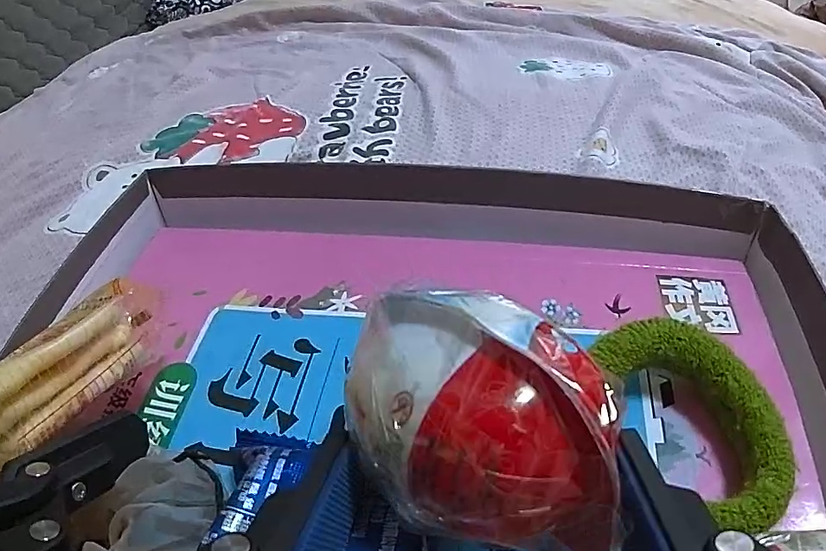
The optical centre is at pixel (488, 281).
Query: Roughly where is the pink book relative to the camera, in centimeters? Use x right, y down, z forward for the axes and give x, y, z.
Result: [2.7, -1.4, 21.5]
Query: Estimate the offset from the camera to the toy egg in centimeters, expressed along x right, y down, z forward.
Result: [0.1, 2.1, 9.0]
